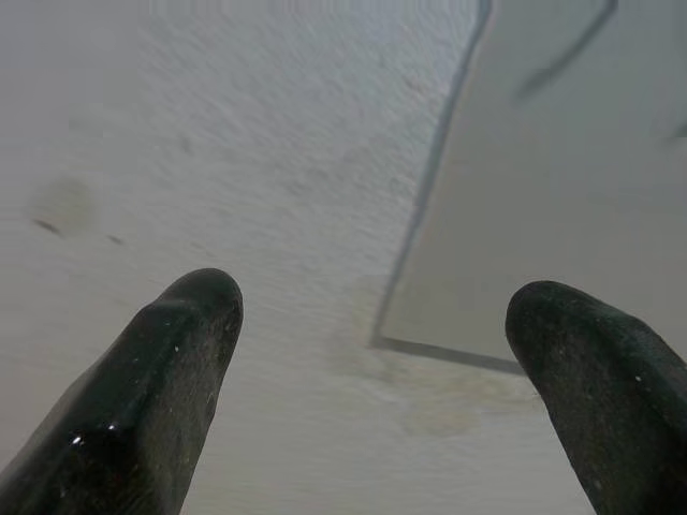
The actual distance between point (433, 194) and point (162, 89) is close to 0.106 m.
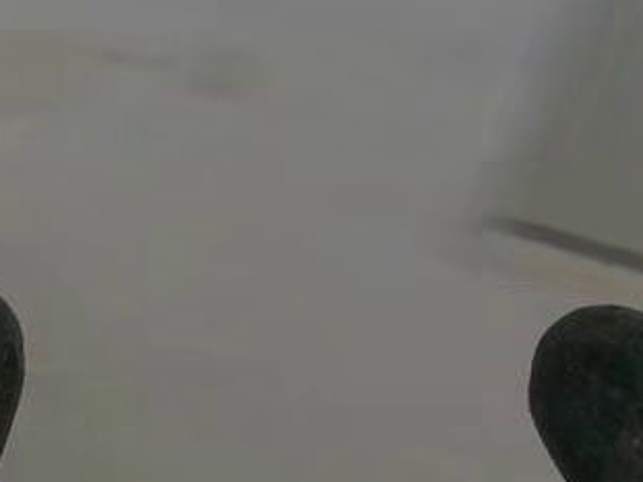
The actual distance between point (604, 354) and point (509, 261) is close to 0.313 m.
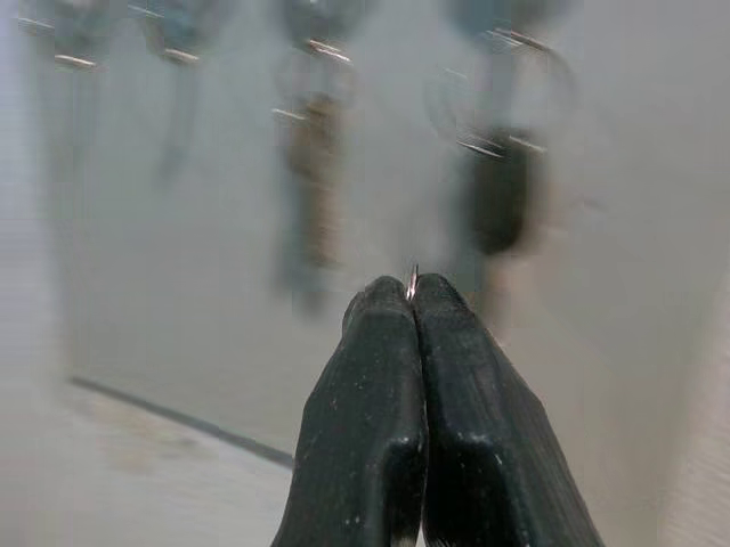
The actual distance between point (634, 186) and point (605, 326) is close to 0.039 m.
